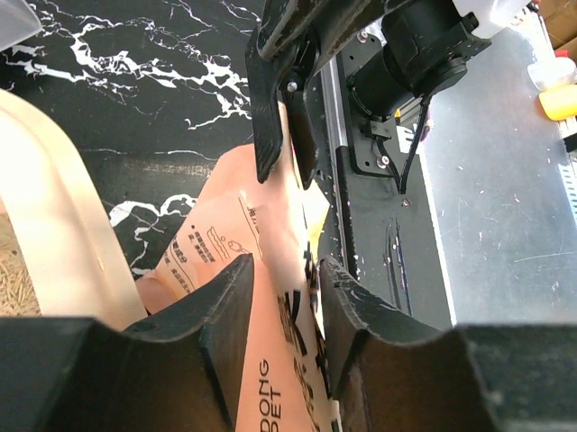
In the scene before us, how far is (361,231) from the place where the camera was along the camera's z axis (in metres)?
0.37

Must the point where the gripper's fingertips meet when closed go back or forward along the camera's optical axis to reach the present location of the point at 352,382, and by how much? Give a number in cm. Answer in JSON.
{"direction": "back", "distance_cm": 7.1}

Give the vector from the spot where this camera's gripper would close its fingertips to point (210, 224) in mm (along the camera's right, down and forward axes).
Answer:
(-39, -17, 35)

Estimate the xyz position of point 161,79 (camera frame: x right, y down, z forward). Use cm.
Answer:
(-11.5, -12.6, 31.5)

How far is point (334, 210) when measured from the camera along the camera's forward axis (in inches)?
15.06

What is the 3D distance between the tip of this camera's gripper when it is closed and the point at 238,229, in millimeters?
35

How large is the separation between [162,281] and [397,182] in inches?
11.56

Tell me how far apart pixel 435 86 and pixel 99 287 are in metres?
0.32

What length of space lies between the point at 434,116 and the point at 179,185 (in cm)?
36.1

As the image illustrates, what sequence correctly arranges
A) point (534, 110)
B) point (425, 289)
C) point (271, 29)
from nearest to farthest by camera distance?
point (271, 29), point (425, 289), point (534, 110)

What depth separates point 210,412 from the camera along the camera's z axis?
78 millimetres

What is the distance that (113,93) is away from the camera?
29.2cm

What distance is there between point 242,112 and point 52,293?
0.834 ft

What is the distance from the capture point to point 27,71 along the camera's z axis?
26.7 cm

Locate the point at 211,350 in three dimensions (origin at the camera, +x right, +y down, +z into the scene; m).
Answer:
(-0.017, 0.029, 0.077)

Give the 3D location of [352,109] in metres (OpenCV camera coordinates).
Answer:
(0.071, -0.126, 0.401)

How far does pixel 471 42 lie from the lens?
292mm

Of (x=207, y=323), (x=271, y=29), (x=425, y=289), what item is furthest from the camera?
(x=425, y=289)

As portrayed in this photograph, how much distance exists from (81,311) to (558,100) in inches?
31.43

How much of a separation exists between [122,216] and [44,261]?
0.13 meters

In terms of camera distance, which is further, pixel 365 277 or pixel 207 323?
pixel 365 277

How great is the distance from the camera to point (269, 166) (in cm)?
13.3

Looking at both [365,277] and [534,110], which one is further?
[534,110]

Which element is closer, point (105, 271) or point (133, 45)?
point (105, 271)

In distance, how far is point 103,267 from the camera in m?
0.18

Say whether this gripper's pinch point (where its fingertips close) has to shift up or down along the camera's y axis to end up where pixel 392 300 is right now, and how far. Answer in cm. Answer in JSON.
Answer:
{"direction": "down", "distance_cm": 6.4}

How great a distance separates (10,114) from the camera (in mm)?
172
